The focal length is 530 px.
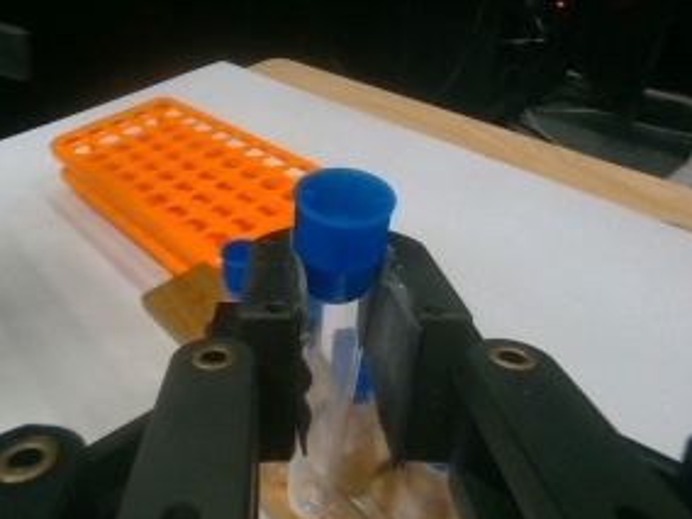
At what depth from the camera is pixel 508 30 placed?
171.4 cm

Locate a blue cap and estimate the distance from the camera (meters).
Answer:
[344,232], 0.071 meters

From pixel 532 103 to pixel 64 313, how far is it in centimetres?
200.9

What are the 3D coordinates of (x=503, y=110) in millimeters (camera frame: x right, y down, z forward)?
(530, -511, 1882)

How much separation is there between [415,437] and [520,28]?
78.86 inches

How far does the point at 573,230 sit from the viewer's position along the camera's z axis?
0.410m

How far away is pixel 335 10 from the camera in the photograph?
1.678 metres

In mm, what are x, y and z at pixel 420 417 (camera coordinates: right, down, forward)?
(11, 24, 82)

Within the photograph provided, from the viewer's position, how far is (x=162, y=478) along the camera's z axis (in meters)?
0.048

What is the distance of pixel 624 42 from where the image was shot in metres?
1.686

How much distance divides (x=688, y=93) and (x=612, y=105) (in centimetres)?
46.1

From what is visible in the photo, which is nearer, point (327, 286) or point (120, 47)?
point (327, 286)

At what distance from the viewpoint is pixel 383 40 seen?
5.475 ft

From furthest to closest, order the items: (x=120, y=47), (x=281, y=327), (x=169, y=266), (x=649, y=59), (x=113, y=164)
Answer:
(x=649, y=59) → (x=120, y=47) → (x=113, y=164) → (x=169, y=266) → (x=281, y=327)

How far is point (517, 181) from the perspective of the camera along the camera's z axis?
0.460m

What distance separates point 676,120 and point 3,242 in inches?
84.05

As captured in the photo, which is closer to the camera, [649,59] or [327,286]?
[327,286]

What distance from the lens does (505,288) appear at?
36.0 centimetres
